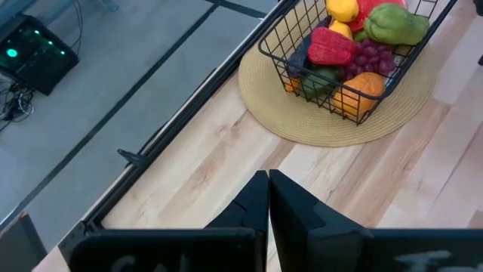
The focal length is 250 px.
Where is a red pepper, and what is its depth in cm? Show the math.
Location: (330, 48)
Opposite edges: (311, 43), (354, 52)
Apparent size = sqrt((354 - 311)**2 + (52 - 43)**2) = 44 px
True size ~ 7.3 cm
Distance = focal length * true size / apparent size = 250 * 7.3 / 44 = 41.5 cm
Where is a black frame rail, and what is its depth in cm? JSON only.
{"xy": [89, 226], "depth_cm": 46.6}
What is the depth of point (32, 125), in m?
2.103
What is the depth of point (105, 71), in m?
2.162
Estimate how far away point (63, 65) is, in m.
2.249
